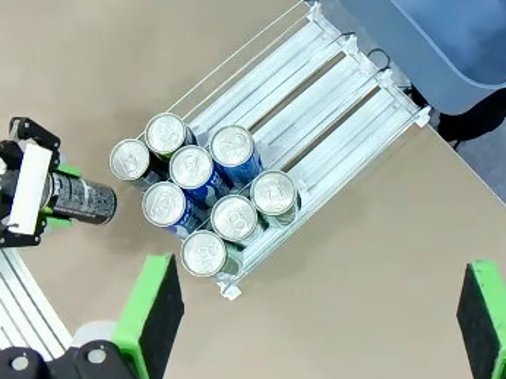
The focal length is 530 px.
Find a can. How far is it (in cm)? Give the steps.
Pixel: (233, 148)
Endpoints: (218, 164), (254, 146)
Size in the image = √((254 - 218)² + (164 - 146)²) = 40 px
True size ≈ 4.7 cm
Distance = focal length · true size / size in the image = 530 · 4.7 / 40 = 62.3 cm
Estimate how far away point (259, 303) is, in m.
0.681
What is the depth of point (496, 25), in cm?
53.7
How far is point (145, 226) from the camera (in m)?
0.714
